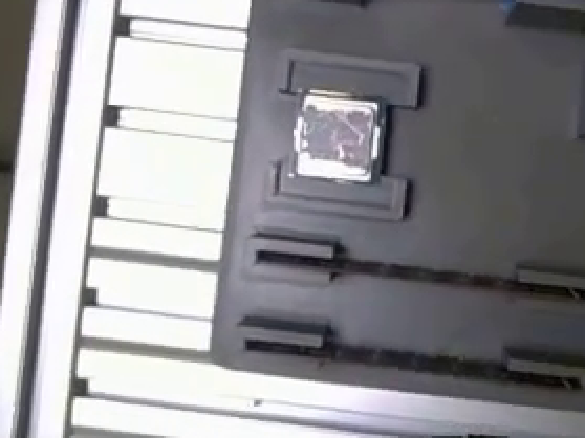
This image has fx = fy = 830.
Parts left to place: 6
What distance is the square processor chip located at [342, 133] from the camera at, in centimetres?
Answer: Roughly 34.0 cm.
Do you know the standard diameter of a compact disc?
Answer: 12 centimetres
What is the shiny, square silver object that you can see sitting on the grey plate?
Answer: It is a computer processor chip.
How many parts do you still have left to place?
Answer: 6 parts
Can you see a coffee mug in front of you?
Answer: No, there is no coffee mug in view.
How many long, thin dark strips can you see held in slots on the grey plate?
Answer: Two
